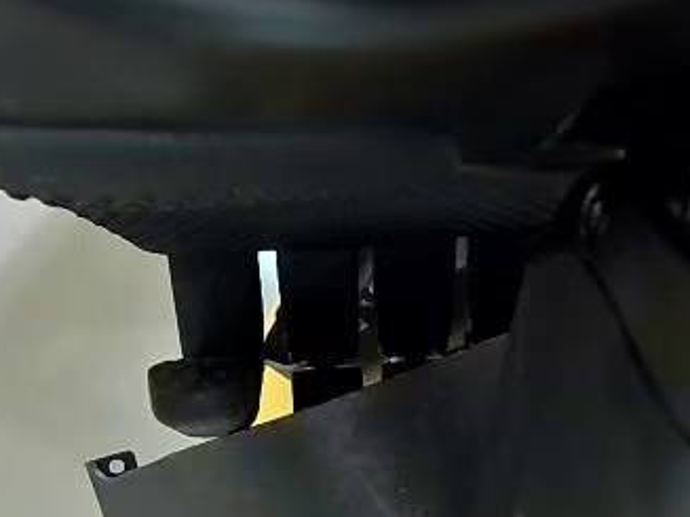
<question>The point at x=321, y=256 and the point at x=541, y=121: distance (mm)? A rough figure will do. Number only.</question>
<answer>73</answer>
<question>The point at x=321, y=256 and the point at x=429, y=157: which one is nearer to the camera?</question>
<answer>point at x=429, y=157</answer>
<question>Is the point at x=148, y=188 more than 30 millimetres from where the picture was taken?</question>
<answer>Yes</answer>
<question>How far off is the point at x=583, y=197 from the point at x=201, y=364 (mm)? A rough figure will do. Number only.</question>
<answer>91</answer>
<question>Which has the larger depth value, the point at x=201, y=364 or the point at x=34, y=62?</question>
<answer>point at x=201, y=364</answer>
